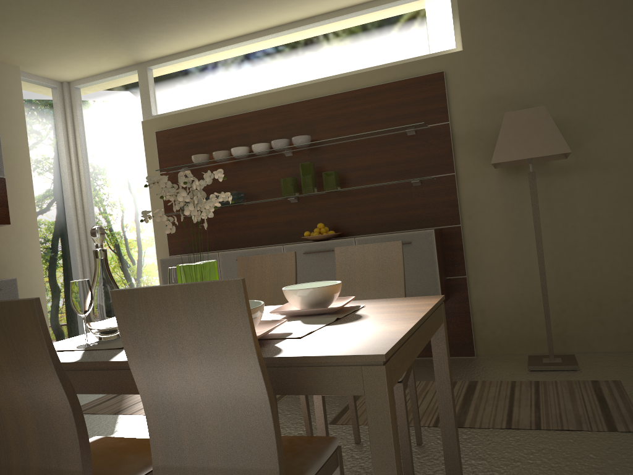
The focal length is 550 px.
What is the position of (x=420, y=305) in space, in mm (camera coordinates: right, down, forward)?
(384, 253, 2033)

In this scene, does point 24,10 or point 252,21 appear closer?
point 24,10

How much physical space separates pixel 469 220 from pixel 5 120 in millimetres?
4209

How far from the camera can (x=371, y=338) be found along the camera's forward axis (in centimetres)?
154

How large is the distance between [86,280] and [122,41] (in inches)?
144

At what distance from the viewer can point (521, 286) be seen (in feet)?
13.8

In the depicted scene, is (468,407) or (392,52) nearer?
(468,407)

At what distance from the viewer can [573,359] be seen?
3.82 meters

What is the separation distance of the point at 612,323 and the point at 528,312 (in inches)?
22.7

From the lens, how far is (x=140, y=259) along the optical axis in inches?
221

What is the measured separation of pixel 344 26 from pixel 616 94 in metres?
2.22

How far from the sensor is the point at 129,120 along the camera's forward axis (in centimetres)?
559

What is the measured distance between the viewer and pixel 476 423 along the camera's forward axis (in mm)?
2906

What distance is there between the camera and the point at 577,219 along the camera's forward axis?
4031 mm

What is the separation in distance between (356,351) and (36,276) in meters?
4.65

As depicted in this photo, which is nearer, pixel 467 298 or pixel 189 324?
pixel 189 324

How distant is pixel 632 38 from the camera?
3.85 metres

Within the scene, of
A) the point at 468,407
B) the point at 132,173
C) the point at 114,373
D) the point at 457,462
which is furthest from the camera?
the point at 132,173

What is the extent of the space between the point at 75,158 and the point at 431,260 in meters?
3.97

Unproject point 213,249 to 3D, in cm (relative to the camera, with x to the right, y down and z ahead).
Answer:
(-96, 11, 512)

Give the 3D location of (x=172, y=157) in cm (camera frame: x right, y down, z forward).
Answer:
(-138, -77, 524)

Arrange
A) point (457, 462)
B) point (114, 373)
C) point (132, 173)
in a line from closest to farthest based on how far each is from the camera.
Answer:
point (114, 373), point (457, 462), point (132, 173)

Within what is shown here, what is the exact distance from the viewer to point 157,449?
1.41 meters
